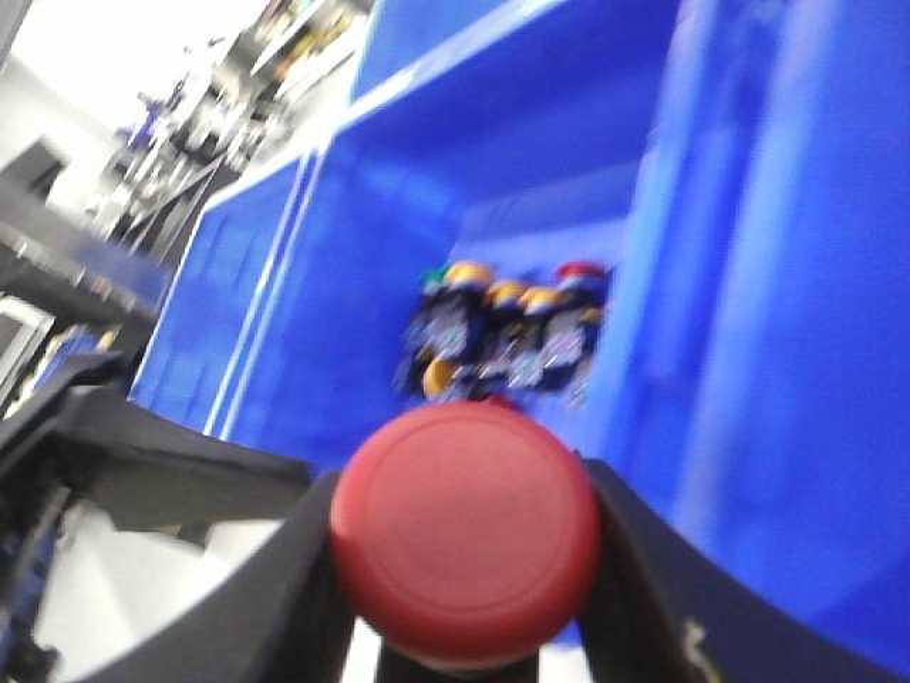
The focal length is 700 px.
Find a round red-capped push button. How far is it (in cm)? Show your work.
Location: (465, 520)
Edges: (370, 438), (560, 628)
Apparent span = √((560 − 370)² + (628 − 438)²) = 269 px
Actual span ≈ 3.6 cm
Depth = focal length × actual span / apparent span = 700 × 3.6 / 269 = 9.4 cm
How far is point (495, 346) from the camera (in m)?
0.558
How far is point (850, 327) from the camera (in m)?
0.244
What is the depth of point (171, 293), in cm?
101.9
